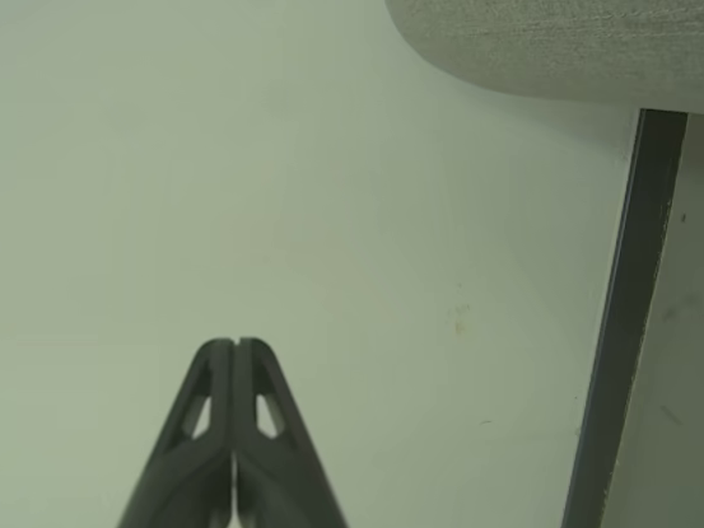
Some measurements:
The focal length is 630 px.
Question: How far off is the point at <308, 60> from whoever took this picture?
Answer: 21.6 in

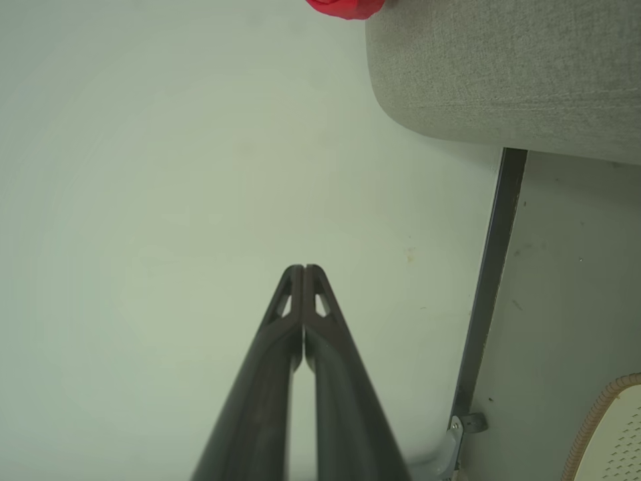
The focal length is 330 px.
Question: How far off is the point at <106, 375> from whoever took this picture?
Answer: 25.5 in

